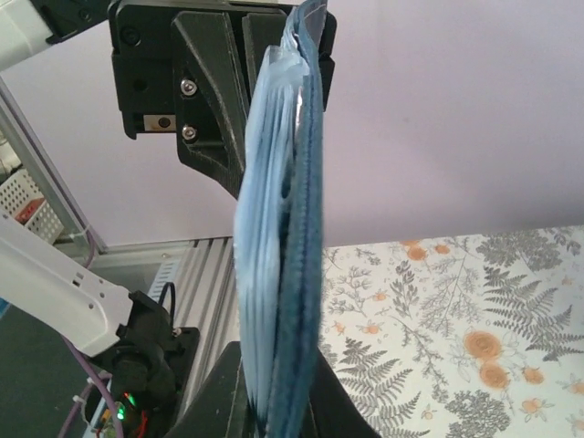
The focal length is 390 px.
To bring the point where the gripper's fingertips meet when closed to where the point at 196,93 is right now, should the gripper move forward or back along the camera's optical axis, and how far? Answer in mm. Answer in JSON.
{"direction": "forward", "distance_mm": 69}

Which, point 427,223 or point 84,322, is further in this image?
point 427,223

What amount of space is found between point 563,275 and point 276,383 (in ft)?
2.015

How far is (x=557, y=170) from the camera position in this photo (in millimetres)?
604

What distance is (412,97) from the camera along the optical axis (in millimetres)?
552

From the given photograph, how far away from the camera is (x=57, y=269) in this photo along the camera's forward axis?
0.358m

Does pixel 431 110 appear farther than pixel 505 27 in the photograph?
Yes

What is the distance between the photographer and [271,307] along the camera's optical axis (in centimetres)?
6.1

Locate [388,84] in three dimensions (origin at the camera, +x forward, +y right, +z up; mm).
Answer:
(542, 130, 183)

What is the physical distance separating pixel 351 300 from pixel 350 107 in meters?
0.278

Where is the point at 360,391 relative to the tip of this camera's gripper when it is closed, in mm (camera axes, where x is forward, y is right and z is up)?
(370, 85, -169)

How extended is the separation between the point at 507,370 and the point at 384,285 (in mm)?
186

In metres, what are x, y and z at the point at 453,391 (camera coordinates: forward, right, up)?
(0.446, 0.181, -0.194)

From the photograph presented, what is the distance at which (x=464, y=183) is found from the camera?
62.8 centimetres

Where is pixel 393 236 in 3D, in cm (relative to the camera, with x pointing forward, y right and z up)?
(70.0, 17.7, -3.2)

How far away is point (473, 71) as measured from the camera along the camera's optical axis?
527mm

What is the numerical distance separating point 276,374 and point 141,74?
0.153m

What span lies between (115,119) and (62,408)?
0.423 m

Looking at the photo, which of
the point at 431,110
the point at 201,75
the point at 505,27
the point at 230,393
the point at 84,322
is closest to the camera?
the point at 230,393

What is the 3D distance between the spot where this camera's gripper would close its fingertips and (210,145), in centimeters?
10.7

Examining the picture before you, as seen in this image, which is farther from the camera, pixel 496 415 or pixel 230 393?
pixel 496 415

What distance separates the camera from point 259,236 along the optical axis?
0.205 feet

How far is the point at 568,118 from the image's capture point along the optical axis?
556 mm

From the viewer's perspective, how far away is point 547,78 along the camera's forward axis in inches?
20.71

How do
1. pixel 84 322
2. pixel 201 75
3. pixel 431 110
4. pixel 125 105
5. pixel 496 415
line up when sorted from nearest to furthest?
pixel 201 75
pixel 125 105
pixel 84 322
pixel 496 415
pixel 431 110

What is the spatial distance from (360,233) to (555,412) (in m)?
0.366

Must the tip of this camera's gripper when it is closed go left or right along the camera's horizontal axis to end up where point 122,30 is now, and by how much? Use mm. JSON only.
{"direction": "left", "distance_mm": 63}
